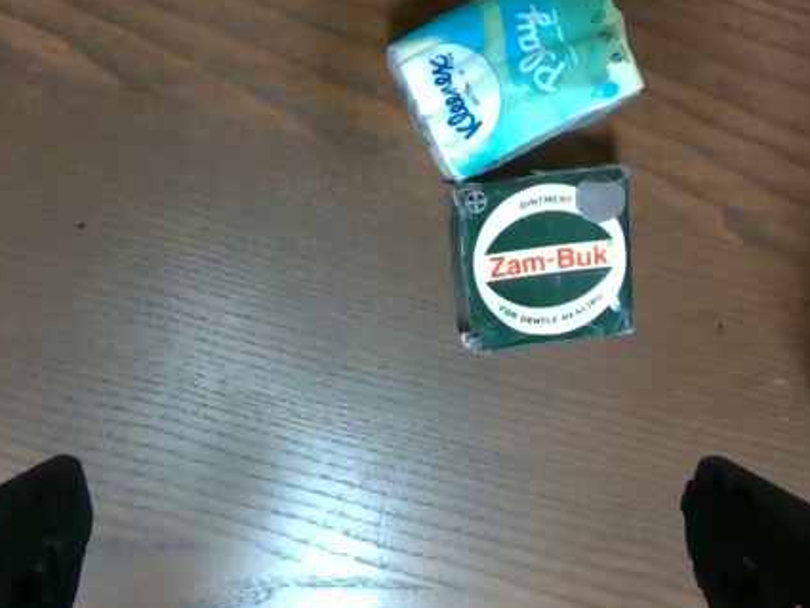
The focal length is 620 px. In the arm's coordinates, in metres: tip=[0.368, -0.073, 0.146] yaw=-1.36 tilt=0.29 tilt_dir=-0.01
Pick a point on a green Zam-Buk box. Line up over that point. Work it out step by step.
Green Zam-Buk box: at (540, 229)
Spot straight below the gripper: (355, 293)
Offset right in the image ~ 0.066 m
Offset up in the image ~ 0.028 m
Image right, in the arm's axes = (cos(yaw), sin(yaw)) = (cos(-1.36), sin(-1.36)) = (0.209, -0.978)
Image up, in the arm's axes = (-sin(yaw), cos(yaw)) = (0.978, 0.209)
Move = offset right * image right + offset up * image up = 0.066 * (0.209, -0.978) + 0.028 * (0.978, 0.209) = (0.041, -0.059) m
Target = tip + move = (0.368, -0.073) + (0.041, -0.059) = (0.409, -0.132) m
Distance to move = sqrt(0.041**2 + (-0.059)**2) = 0.072 m
Already lined up (within 0.02 m)? 0.072 >= 0.02, so no
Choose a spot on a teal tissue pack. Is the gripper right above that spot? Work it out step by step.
Teal tissue pack: at (515, 67)
Spot straight below the gripper: (355, 293)
Offset right in the image ~ 0.051 m
Offset up in the image ~ 0.082 m
Image right, in the arm's axes = (cos(yaw), sin(yaw)) = (cos(-1.36), sin(-1.36)) = (0.209, -0.978)
Image up, in the arm's axes = (-sin(yaw), cos(yaw)) = (0.978, 0.209)
Move = offset right * image right + offset up * image up = 0.051 * (0.209, -0.978) + 0.082 * (0.978, 0.209) = (0.091, -0.033) m
Target = tip + move = (0.368, -0.073) + (0.091, -0.033) = (0.459, -0.106) m
Distance to move = sqrt(0.091**2 + (-0.033)**2) = 0.097 m
Lined up (within 0.02 m)? 0.097 >= 0.02, so no
